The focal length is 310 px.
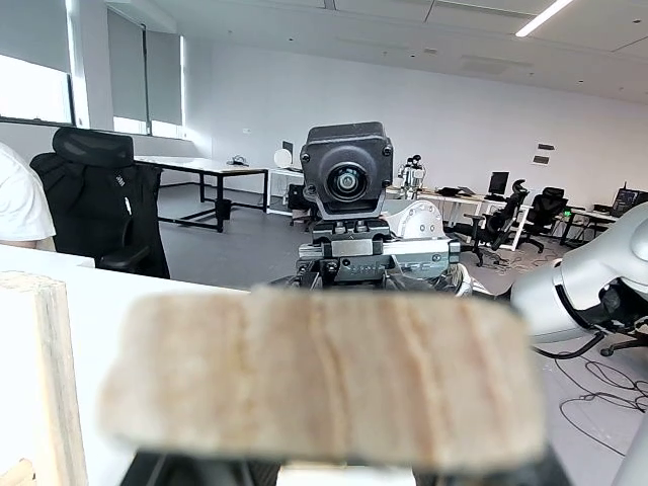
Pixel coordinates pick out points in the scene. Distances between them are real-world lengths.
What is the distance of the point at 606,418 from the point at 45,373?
2.03 metres

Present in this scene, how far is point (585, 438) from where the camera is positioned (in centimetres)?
130.1

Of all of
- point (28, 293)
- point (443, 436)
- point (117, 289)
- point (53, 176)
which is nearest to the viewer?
point (443, 436)

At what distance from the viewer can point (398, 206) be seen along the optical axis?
26.7cm

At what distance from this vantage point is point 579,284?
25.8 cm

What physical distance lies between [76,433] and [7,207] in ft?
3.30

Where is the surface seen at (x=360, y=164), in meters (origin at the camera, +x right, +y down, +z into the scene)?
(0.012, -0.045, 0.140)

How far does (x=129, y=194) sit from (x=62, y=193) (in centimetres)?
24.7

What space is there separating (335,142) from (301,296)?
9.1 cm

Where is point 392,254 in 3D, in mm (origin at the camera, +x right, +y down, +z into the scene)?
(29, -4, 151)

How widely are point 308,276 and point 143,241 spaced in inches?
52.63

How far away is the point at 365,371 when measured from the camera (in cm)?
6.1

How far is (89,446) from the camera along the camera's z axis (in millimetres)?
310

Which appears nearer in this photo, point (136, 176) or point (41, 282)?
point (41, 282)

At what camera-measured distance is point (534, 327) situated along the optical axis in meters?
0.28

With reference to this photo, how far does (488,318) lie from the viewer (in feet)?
0.21

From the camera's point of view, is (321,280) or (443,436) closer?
(443,436)

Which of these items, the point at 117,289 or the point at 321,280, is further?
the point at 117,289

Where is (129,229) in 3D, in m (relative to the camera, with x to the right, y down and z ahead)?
(-0.815, -0.133, 1.224)

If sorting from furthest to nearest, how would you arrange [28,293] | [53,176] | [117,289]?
[53,176]
[117,289]
[28,293]

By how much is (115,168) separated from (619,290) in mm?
1539

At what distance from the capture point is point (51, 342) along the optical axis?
0.14 metres

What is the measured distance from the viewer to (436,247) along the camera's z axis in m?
0.16
